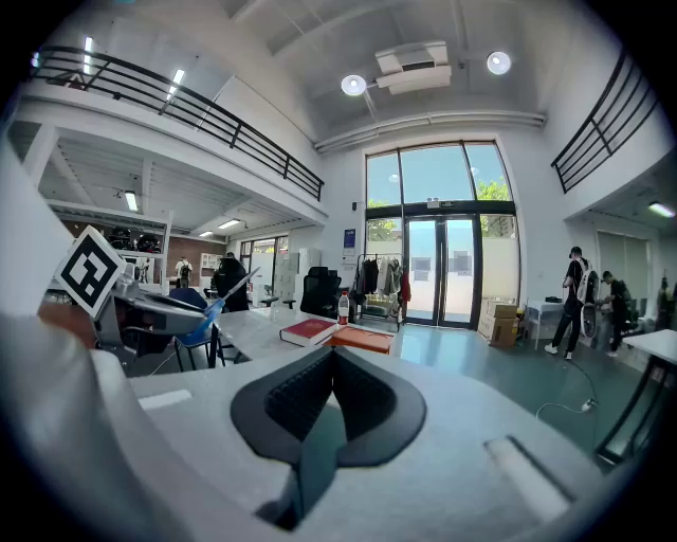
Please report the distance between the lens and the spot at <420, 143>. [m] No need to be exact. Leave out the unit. 3.3
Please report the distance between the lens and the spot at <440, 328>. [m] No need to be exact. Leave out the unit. 2.8
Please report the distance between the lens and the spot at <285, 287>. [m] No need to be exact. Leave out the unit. 4.2
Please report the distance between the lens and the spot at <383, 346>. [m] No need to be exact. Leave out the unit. 0.5
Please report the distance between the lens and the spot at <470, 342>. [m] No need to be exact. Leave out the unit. 2.1
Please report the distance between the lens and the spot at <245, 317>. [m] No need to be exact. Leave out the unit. 1.0
